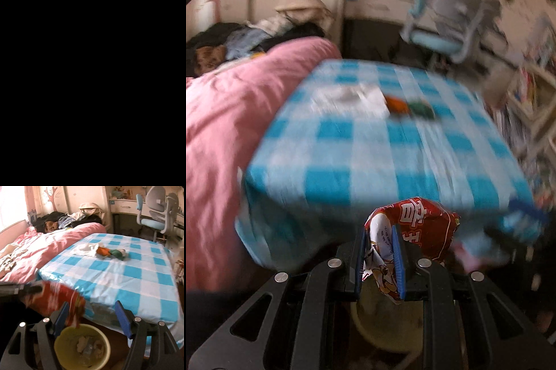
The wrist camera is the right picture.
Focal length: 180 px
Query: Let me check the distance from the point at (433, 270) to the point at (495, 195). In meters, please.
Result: Straight line: 0.23 m.
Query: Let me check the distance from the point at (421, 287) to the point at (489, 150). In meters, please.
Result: Straight line: 0.33 m.
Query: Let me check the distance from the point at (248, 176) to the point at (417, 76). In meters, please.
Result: Straight line: 0.52 m.
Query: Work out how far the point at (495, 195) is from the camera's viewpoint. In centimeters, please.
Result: About 22 cm from the camera.
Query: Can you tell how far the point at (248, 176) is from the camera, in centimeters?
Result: About 19 cm.
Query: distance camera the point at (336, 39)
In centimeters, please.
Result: 78 cm from the camera.
